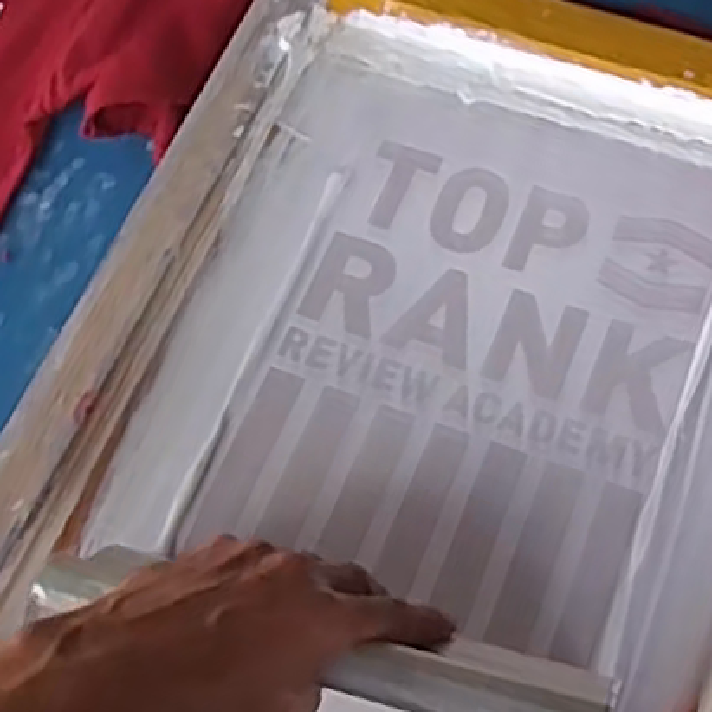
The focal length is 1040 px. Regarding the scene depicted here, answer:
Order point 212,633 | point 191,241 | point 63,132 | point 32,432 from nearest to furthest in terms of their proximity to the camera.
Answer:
point 212,633, point 32,432, point 191,241, point 63,132

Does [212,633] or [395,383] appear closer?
[212,633]

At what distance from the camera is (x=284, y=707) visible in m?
0.41

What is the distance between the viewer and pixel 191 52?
0.74 meters

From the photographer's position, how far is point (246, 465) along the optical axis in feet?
2.03

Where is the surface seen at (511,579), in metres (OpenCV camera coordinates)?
(0.088, 0.126, 0.572)

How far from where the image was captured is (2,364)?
0.67 meters

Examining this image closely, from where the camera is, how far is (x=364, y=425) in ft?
2.06

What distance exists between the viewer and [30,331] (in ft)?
2.24

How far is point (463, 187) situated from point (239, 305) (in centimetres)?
16.8

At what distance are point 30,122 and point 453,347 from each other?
33.8 centimetres

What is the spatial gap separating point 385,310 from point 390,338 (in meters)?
0.02

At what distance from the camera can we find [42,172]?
736 mm

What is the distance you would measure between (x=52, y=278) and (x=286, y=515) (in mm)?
232

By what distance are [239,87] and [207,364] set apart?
0.631 ft

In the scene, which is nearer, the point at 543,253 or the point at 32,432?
the point at 32,432

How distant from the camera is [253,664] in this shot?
0.39 metres

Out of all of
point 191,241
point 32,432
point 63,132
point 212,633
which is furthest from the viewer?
point 63,132

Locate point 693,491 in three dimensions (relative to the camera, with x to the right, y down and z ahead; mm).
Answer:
(196, 78, 589)

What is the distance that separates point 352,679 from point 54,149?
46.7cm

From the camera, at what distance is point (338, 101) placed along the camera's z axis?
29.41 inches

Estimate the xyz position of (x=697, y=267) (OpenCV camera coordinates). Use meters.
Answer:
(0.217, -0.055, 0.659)

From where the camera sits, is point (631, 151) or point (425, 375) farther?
point (631, 151)
